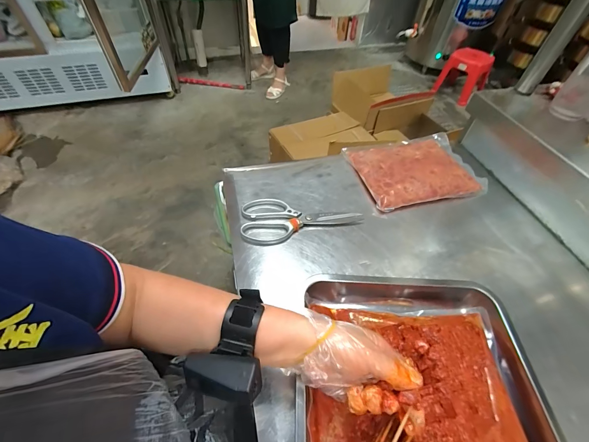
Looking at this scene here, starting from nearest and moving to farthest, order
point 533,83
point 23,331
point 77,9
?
point 23,331 → point 533,83 → point 77,9

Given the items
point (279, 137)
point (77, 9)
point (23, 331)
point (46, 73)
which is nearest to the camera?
point (23, 331)

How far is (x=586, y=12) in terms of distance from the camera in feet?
1.795

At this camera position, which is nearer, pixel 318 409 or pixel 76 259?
pixel 76 259

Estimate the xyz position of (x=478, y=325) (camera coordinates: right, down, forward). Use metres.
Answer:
(0.262, 0.148, 0.401)

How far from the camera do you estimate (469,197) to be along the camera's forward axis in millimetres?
604

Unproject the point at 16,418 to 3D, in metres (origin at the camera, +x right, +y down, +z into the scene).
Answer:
(-0.137, 0.097, 0.139)

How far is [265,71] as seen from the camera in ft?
8.102

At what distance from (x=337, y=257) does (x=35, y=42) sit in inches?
95.48

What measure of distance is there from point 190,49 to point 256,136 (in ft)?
4.207

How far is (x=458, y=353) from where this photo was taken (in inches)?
14.49

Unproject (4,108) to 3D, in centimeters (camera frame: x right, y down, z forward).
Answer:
(-198.7, -77.3, 193.6)

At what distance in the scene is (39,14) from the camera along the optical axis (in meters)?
1.693

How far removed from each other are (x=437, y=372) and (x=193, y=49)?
2.801 meters

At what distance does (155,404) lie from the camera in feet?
0.694

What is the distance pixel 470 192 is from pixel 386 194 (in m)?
0.195

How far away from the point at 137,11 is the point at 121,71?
67.6 cm

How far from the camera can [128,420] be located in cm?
18.7

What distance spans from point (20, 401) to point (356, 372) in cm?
23.9

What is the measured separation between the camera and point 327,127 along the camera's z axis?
1.535m

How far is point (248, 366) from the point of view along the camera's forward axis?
0.819ft

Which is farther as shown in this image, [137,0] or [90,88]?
[90,88]

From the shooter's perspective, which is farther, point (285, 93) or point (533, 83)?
point (285, 93)
